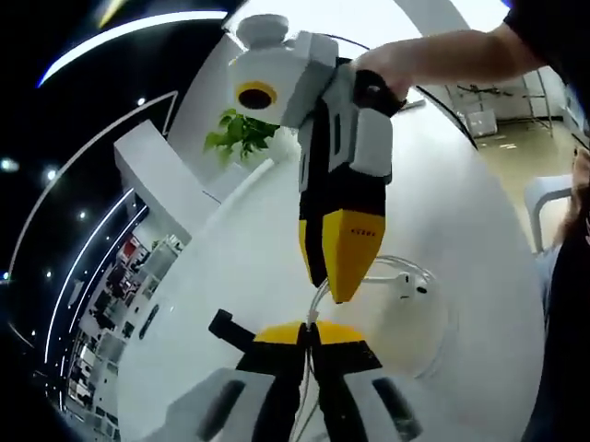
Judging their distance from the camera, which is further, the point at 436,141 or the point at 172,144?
the point at 172,144

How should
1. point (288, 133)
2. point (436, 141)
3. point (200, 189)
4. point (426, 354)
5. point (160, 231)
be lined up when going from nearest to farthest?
point (426, 354) < point (436, 141) < point (288, 133) < point (200, 189) < point (160, 231)

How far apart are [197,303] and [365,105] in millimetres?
364

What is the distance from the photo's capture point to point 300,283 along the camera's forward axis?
18.4 cm

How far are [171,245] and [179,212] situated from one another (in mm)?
643

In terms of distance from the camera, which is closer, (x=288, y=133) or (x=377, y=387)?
(x=377, y=387)

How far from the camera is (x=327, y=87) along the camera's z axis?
97 millimetres

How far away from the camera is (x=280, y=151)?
2.453 ft

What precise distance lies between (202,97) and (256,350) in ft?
10.65

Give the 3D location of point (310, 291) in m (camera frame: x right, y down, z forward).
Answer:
(0.006, 0.052, 0.168)

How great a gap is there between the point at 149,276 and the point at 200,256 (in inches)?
70.01

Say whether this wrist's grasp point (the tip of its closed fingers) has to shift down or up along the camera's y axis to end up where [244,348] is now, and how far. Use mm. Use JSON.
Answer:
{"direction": "down", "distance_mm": 52}

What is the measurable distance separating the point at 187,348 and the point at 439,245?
1.086 ft

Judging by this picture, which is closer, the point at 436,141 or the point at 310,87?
the point at 310,87

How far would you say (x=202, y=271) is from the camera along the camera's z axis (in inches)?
15.88

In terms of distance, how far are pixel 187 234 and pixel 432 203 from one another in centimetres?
279.7

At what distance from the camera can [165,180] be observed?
209.6cm

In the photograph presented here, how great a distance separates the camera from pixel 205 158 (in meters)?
2.99

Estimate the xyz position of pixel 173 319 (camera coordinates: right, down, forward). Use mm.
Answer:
(-281, 186, 321)

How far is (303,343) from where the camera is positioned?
89 mm

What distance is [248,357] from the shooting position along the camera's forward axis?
0.225ft

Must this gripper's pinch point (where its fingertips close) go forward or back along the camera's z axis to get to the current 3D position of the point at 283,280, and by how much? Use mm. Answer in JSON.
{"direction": "forward", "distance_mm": 79}

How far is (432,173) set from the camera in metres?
0.17

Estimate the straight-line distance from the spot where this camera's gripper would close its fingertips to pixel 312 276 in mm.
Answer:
24

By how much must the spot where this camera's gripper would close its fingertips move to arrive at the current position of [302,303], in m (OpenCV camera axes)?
(0.002, 0.011, 0.039)

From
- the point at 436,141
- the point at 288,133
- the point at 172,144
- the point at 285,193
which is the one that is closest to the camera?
the point at 436,141

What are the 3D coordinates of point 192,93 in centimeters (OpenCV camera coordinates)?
(-172.0, -215.4, 204.4)
